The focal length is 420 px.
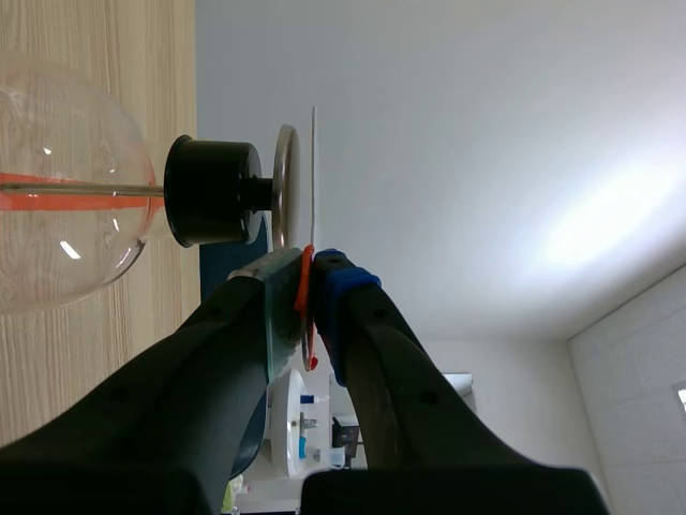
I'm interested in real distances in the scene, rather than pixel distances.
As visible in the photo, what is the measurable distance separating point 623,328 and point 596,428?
2.209 ft

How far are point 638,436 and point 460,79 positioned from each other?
2129 mm

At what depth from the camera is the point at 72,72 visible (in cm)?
26.4

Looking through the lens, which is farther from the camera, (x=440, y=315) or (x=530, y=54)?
(x=440, y=315)

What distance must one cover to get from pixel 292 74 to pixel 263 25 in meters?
0.137

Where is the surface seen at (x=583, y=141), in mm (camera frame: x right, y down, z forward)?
(710, -346, 1258)

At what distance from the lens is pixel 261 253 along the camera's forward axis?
62.8 centimetres

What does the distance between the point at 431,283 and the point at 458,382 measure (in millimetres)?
942

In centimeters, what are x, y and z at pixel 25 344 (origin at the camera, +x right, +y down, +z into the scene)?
(-17.8, 4.9, 22.7)

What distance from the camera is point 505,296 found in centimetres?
221.2

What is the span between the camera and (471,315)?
8.069 ft

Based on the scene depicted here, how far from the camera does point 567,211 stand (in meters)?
1.567

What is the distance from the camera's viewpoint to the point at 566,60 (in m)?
1.023

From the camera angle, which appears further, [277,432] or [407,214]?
[277,432]

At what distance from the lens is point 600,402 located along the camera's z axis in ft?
7.988

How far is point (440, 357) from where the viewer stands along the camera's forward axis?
108.96 inches

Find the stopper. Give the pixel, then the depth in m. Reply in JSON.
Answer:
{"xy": [209, 192], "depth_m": 0.135}

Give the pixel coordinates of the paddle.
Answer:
[313, 177]

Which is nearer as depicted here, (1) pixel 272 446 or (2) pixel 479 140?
(2) pixel 479 140

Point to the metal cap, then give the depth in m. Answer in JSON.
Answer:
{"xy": [286, 186], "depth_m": 0.132}
